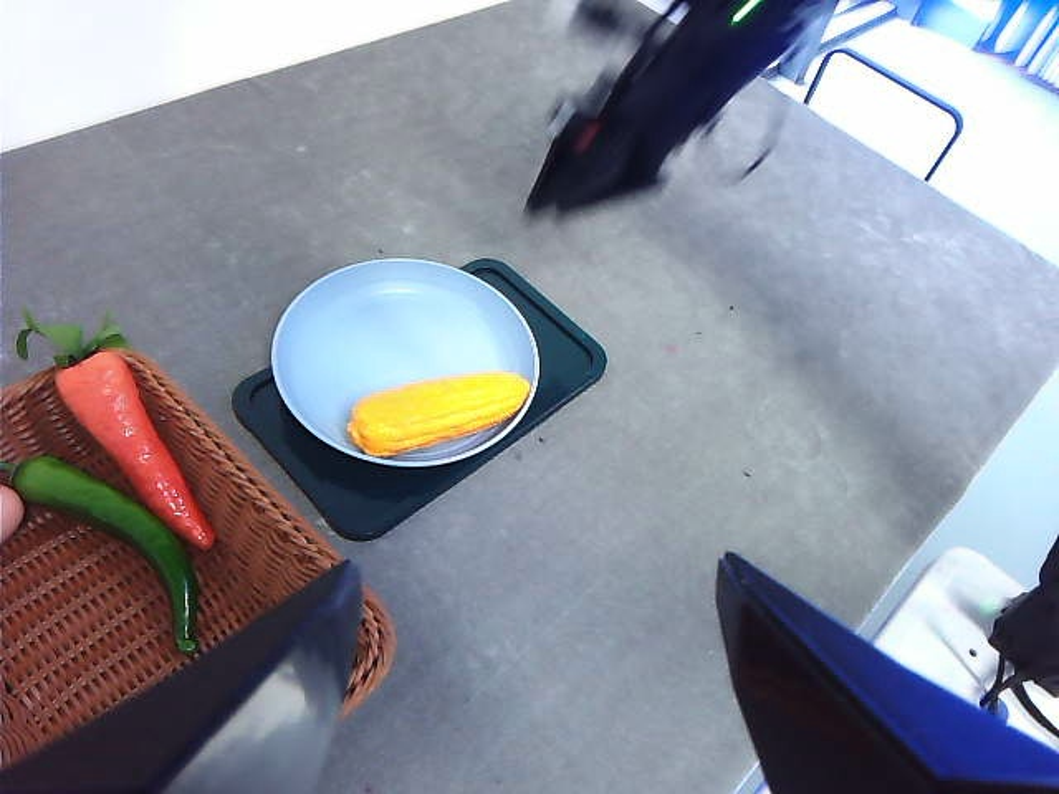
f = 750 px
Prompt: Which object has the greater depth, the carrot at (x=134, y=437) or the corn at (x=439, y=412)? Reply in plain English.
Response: Given the carrot at (x=134, y=437) and the corn at (x=439, y=412), the farther one from the lens is the corn.

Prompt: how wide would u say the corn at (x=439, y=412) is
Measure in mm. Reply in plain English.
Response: The span of the corn at (x=439, y=412) from edge to edge is 49 mm.

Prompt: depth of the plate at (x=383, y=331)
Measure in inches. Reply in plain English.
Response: In camera coordinates, the plate at (x=383, y=331) has a depth of 24.7 in.

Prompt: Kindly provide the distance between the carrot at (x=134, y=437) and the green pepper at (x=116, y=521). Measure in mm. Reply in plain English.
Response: The green pepper at (x=116, y=521) lies at a distance from the carrot at (x=134, y=437) of about 52 mm.

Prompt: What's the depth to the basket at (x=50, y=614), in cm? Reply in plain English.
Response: In this image, the depth of the basket at (x=50, y=614) is roughly 44.3 cm.

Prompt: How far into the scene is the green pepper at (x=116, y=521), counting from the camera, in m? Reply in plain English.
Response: Relative to the camera, the green pepper at (x=116, y=521) sits at a depth of 0.453 m.

